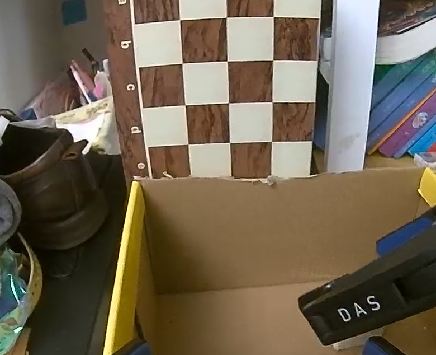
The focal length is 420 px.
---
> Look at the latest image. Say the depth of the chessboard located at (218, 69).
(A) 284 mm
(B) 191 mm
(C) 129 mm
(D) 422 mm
(A) 284 mm
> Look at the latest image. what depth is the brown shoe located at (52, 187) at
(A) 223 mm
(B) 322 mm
(B) 322 mm
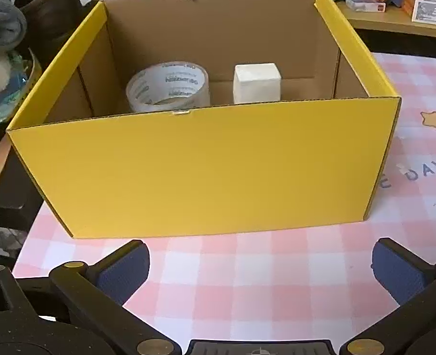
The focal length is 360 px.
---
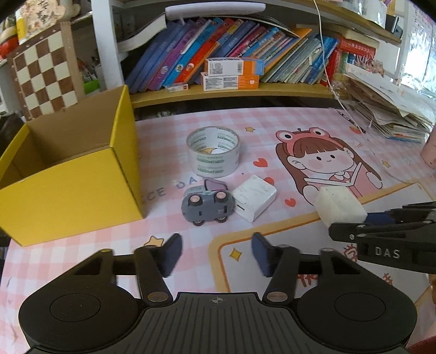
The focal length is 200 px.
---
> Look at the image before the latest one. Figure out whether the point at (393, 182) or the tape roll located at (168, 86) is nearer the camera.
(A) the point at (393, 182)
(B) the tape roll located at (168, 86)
(A) the point at (393, 182)
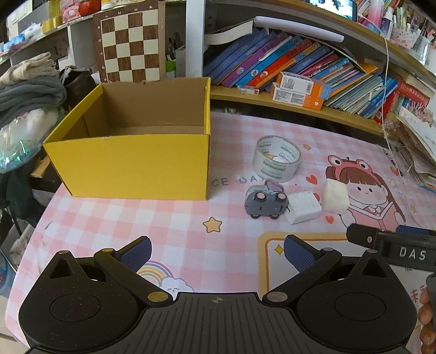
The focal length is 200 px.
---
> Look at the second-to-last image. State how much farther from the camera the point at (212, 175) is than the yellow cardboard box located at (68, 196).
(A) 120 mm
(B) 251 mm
(A) 120 mm
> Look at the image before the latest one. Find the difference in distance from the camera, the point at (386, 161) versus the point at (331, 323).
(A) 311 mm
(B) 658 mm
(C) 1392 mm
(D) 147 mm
(A) 311 mm
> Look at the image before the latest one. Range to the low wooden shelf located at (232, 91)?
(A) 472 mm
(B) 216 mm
(A) 472 mm
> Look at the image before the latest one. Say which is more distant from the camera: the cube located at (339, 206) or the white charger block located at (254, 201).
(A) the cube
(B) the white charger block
(B) the white charger block
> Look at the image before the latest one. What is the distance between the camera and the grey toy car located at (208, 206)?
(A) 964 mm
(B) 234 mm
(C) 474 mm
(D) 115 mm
(B) 234 mm
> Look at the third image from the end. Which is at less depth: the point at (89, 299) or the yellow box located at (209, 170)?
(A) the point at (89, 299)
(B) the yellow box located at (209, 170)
(A) the point at (89, 299)
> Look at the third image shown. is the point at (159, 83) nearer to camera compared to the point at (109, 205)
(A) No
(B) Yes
(A) No
